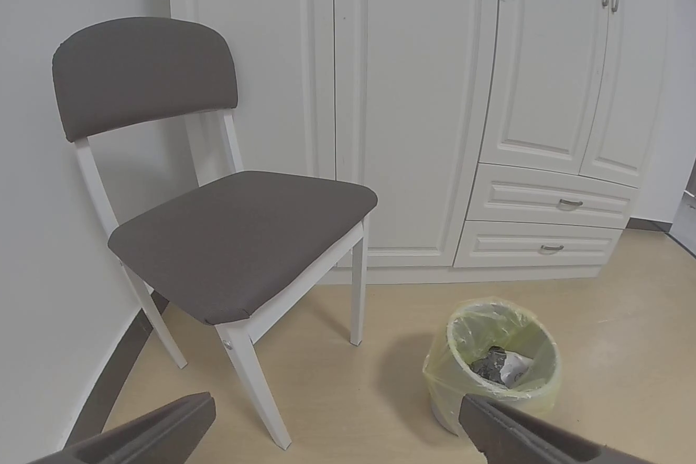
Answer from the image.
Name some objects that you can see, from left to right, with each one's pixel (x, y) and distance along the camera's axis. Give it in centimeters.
- brown chair: [235, 252]; 33.0 cm
- trash can: [475, 326]; 51.5 cm

